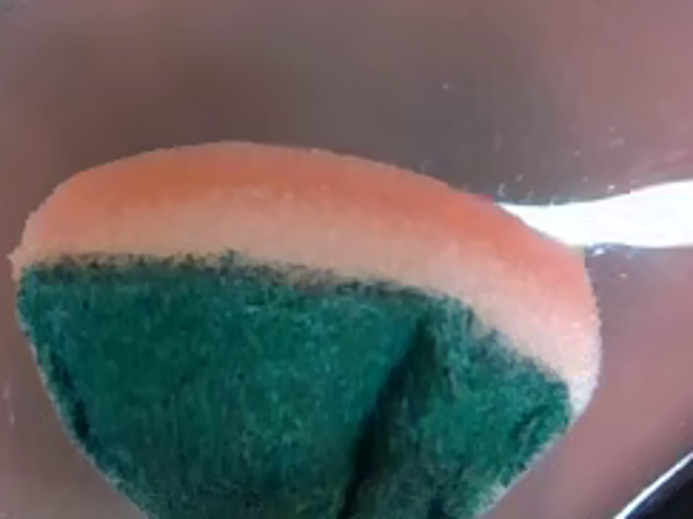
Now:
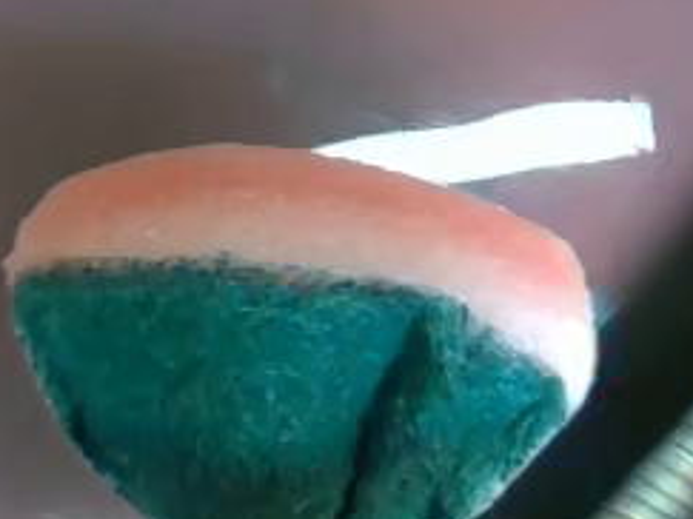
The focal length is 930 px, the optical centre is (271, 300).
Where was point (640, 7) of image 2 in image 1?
out of view
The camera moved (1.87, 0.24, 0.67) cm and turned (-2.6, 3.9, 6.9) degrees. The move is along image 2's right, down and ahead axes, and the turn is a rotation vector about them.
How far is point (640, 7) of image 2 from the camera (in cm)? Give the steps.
In image 1: out of view, so can't triangulate
Depth ≈ 18.1 cm
